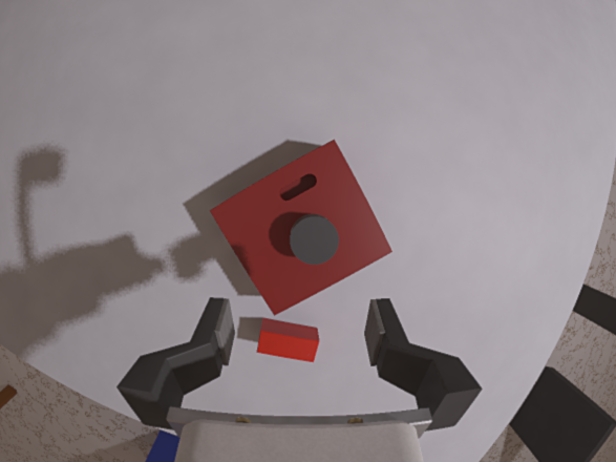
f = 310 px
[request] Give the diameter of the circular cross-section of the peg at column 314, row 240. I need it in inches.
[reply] ~1.3 in
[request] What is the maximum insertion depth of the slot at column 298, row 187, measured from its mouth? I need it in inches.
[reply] ~0.6 in
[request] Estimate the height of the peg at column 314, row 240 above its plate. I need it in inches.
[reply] ~0.7 in
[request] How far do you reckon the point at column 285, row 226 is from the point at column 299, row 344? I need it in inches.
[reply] ~4.2 in
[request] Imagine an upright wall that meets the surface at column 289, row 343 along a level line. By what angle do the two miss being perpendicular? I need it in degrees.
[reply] ~0 degrees
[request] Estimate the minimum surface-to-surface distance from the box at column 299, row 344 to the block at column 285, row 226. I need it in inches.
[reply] ~0.9 in
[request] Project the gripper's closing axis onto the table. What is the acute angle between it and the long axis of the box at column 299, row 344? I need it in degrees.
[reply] ~12 degrees
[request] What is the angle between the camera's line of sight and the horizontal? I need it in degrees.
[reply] ~81 degrees
